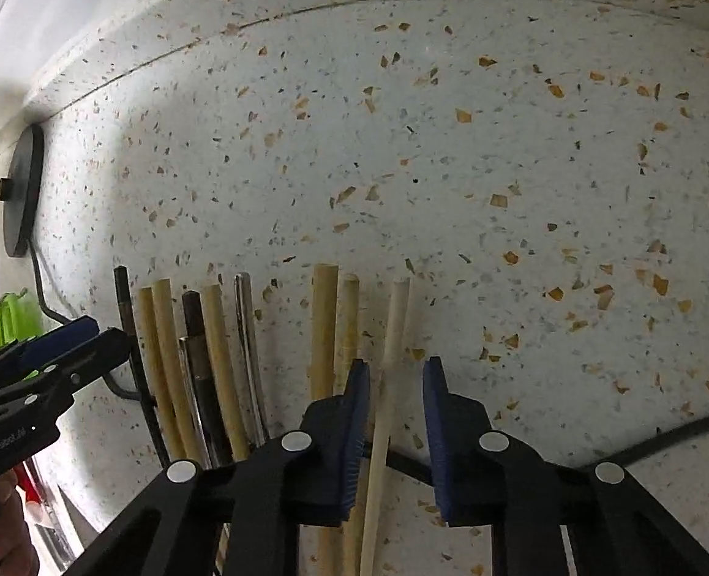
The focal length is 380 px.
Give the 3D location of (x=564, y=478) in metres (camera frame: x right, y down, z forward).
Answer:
(0.044, 0.042, 0.065)

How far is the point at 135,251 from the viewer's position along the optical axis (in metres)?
0.202

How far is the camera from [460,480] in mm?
70

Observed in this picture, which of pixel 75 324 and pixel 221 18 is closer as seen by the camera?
pixel 221 18

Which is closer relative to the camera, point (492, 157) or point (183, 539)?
point (183, 539)

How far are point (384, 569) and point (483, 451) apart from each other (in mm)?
124

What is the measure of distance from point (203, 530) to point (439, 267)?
0.107m

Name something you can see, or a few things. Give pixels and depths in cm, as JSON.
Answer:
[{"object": "pale chopstick", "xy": [386, 397], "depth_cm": 13.6}]

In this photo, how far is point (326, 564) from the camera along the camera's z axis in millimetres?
160

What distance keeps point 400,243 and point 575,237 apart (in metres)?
0.061

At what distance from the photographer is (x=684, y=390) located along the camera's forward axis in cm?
9.2

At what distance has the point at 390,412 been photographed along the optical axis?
0.136 meters

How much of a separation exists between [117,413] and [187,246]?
151mm

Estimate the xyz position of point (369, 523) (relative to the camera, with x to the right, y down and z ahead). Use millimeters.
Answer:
(4, 100, 139)

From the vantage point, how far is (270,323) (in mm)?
159

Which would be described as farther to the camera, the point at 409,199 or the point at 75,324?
the point at 75,324

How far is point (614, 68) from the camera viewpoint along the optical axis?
0.095 meters

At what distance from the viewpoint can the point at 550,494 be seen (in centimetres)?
5.8
